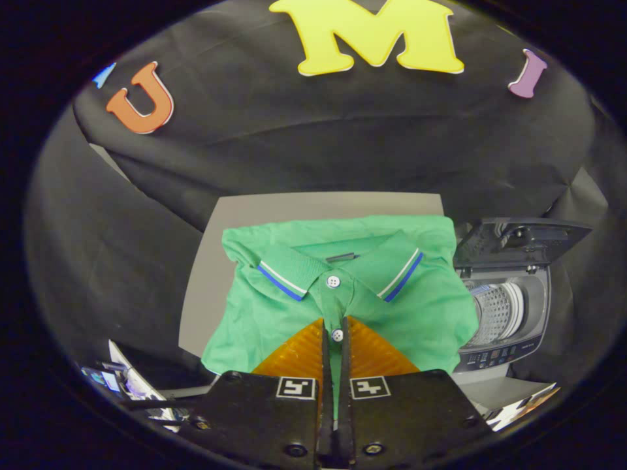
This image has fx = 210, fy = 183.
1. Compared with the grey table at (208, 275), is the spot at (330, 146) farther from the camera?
Yes
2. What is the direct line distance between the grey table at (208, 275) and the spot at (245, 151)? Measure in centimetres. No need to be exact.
I get 48 centimetres.
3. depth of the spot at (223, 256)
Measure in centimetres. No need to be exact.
Depth: 27 centimetres.
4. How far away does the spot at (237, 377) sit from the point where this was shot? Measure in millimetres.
Roughly 61 millimetres.
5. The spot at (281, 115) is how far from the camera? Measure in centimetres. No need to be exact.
Its depth is about 45 centimetres.
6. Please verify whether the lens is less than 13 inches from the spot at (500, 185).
No
